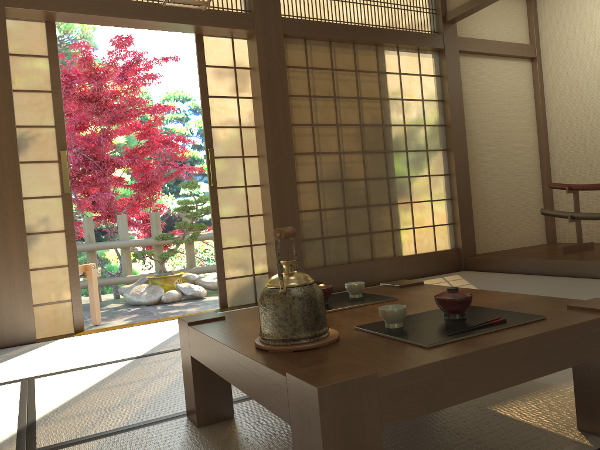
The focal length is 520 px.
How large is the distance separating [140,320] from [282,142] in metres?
2.01

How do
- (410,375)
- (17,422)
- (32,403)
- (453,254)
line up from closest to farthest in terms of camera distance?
(410,375) → (17,422) → (32,403) → (453,254)

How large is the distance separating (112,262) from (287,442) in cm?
893

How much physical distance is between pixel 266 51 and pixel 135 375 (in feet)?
9.44

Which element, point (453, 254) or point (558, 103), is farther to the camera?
point (558, 103)

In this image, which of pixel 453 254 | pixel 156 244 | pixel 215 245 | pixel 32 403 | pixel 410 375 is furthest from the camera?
pixel 156 244

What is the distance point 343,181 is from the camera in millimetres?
4683

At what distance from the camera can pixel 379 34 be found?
15.8ft

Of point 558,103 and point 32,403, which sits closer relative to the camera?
point 32,403

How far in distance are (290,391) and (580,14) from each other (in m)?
5.83

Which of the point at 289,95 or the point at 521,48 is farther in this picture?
the point at 521,48

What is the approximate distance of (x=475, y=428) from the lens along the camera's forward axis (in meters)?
1.52

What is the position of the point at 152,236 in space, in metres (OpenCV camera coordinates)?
(-1.87, 0.14, 6.58)

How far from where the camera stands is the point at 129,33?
10.0m

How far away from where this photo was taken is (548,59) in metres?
5.76

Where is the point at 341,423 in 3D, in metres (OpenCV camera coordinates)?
(0.08, 0.36, 0.95)

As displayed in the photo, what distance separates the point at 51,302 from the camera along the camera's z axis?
3.66 meters

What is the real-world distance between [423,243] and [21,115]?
3.61 metres

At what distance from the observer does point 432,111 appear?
17.1 ft

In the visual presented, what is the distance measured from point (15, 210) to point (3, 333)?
799 millimetres

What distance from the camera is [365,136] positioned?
4.82 meters

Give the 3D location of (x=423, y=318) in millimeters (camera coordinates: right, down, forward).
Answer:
(345, 260, 1446)

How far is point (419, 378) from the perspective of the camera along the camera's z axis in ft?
3.39
